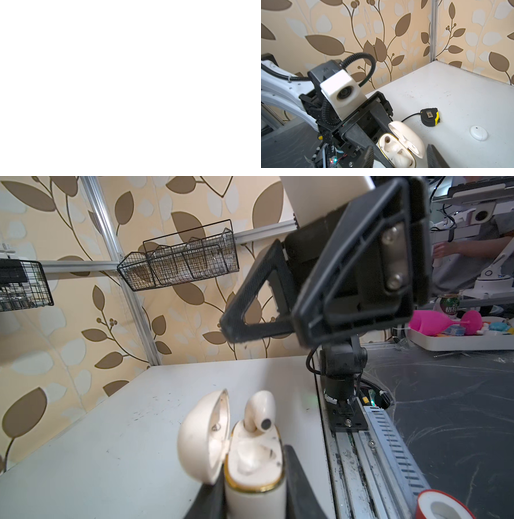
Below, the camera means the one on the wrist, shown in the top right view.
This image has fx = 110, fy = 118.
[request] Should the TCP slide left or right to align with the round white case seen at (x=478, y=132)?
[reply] Right
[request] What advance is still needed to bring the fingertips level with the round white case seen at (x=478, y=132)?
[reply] Around 20.5 cm
